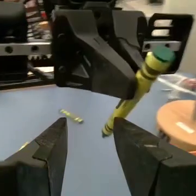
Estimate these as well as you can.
[request] How far sideways must you move the gripper to be aligned with the yellow crayon @ 137,95, in meters?
[reply] 0.022 to the right
[request] Along the hand's up/down axis, how far is the yellow crayon @ 137,95 from the gripper's pointing line, in meters?
[reply] 0.026 up
[request] Where along the depth axis is the yellow crayon @ 137,95, counting from the camera, in meters?
[reply] 0.088
